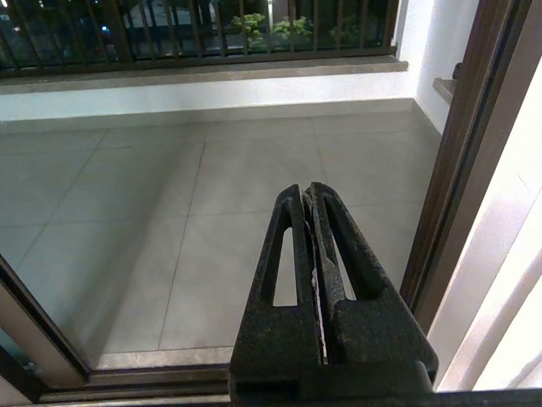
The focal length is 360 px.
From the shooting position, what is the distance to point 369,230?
1.240 metres

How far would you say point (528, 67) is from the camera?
1.547 ft

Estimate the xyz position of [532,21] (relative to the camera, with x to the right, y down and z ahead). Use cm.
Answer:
(33.6, -23.4, 45.2)

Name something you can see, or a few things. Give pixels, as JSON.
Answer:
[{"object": "floor track", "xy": [140, 384]}]

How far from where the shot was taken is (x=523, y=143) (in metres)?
0.517

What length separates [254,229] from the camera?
1291mm

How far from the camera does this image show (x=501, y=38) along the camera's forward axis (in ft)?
1.593

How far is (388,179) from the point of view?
1.404m

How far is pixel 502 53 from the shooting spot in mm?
494

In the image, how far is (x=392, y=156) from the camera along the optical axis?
4.898 ft

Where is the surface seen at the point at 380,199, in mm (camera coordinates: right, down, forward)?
(409, -13, 1331)
